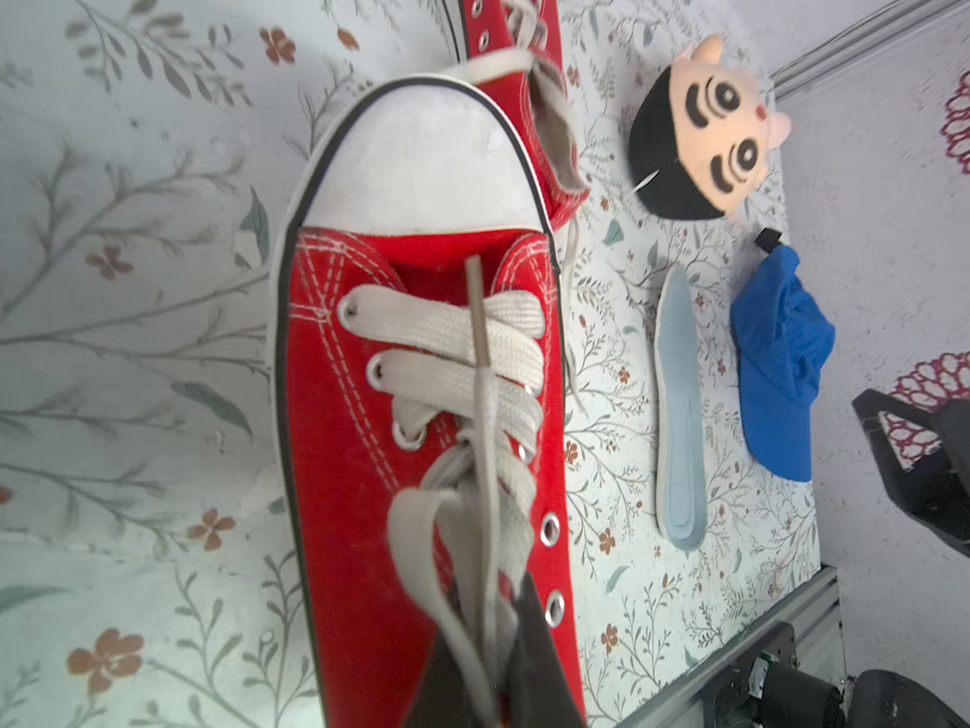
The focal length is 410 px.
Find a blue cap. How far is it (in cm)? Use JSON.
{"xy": [797, 337], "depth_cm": 50.6}
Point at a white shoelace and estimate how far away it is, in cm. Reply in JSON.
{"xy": [494, 403], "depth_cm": 9.5}
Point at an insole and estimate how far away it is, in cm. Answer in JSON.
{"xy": [676, 337], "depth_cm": 37.3}
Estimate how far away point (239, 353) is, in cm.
16.9
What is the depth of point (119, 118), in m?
0.153
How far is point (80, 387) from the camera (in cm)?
14.0
